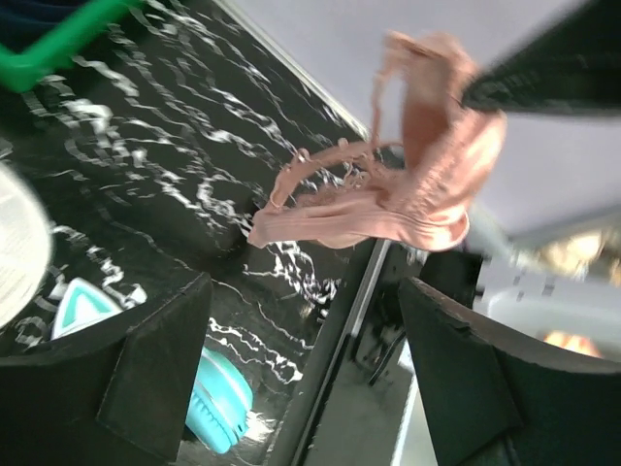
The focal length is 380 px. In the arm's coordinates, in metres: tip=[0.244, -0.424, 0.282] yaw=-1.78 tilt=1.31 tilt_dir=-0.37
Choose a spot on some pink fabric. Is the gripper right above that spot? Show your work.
Pink fabric: pixel (414, 206)
Where the gripper would land: (161, 348)
Error right in the picture ≈ 0.083 m
Error up in the picture ≈ 0.066 m
Picture right, in the arm's axes = (cos(yaw), sin(yaw)) = (cos(-1.78), sin(-1.78)) = (-0.208, -0.978)
Picture up, in the arm's axes = (-sin(yaw), cos(yaw)) = (0.978, -0.208)
Move = error right * picture right + error up * picture up = 0.083 * (-0.208, -0.978) + 0.066 * (0.978, -0.208) = (0.047, -0.095) m
New position = tip + move = (0.244, -0.424) + (0.047, -0.095) = (0.291, -0.519) m
Length of the move = sqrt(0.047^2 + (-0.095)^2) = 0.106 m
Lined up (within 0.02 m)? 0.106 >= 0.02, so no
